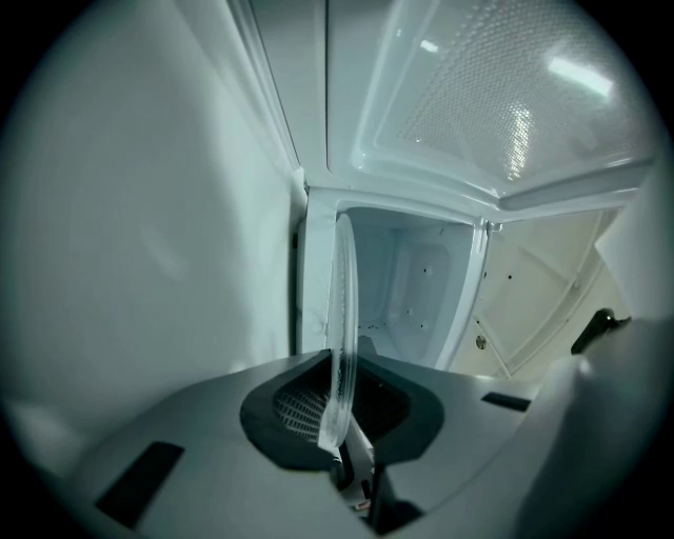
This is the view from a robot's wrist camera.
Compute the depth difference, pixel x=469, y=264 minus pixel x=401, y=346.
-15.7 cm.
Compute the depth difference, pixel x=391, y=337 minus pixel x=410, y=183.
27.1 cm.
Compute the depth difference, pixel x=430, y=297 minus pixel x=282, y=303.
11.1 cm.
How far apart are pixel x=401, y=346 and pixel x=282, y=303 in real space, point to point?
29.6 cm.
